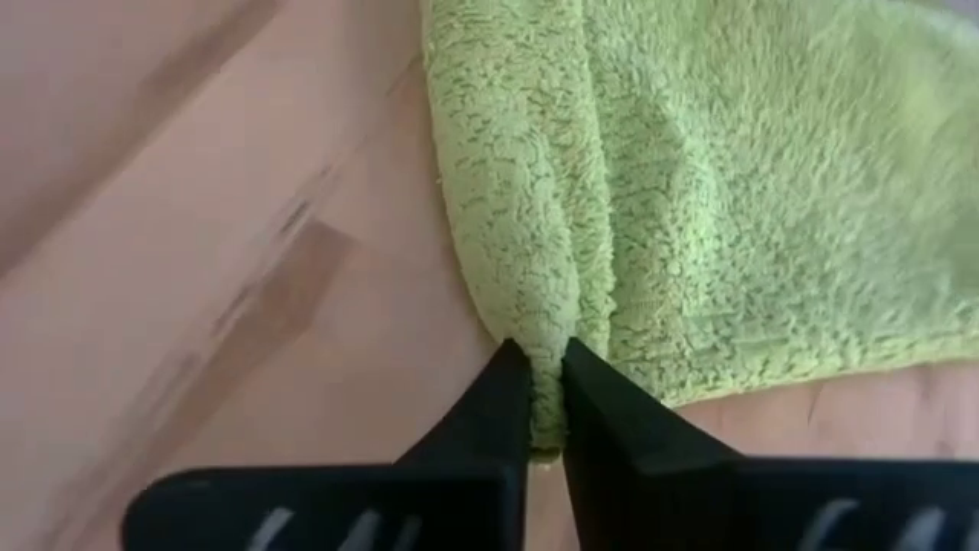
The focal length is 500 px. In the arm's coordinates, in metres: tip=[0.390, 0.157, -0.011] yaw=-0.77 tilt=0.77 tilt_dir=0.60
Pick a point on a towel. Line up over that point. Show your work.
Towel: at (539, 331)
Where the gripper would land: (542, 362)
Gap right in the picture ≈ -0.002 m
Gap up in the picture ≈ 0.005 m
Picture right, in the arm's axes = (cos(yaw), sin(yaw)) = (cos(-0.77), sin(-0.77)) = (0.718, -0.696)
Picture up, in the arm's axes = (-sin(yaw), cos(yaw)) = (0.696, 0.718)
Move = gap right × picture right + gap up × picture up = -0.002 × (0.718, -0.696) + 0.005 × (0.696, 0.718) = (0.002, 0.005) m
Target = tip + move = (0.390, 0.157) + (0.002, 0.005) = (0.392, 0.162) m
Distance to move = √(0.002² + 0.005²) = 0.005 m
Lined up before moving (within 0.02 m)? 0.005 < 0.02, so yes
